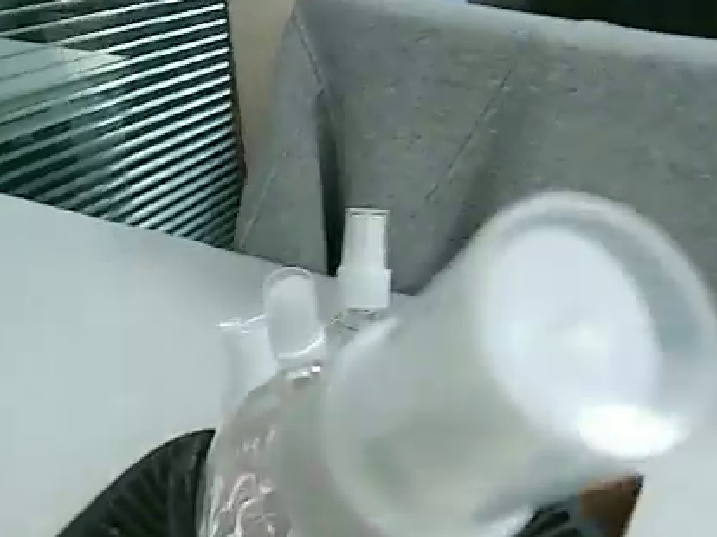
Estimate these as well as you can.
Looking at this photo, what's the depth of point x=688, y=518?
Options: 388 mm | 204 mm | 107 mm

388 mm

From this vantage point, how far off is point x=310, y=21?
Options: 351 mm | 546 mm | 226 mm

546 mm

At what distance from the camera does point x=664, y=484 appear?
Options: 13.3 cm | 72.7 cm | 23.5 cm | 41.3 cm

41.3 cm

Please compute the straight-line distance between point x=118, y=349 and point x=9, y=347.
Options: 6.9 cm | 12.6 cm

6.9 cm

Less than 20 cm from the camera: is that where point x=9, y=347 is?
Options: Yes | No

No

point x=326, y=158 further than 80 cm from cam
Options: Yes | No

No

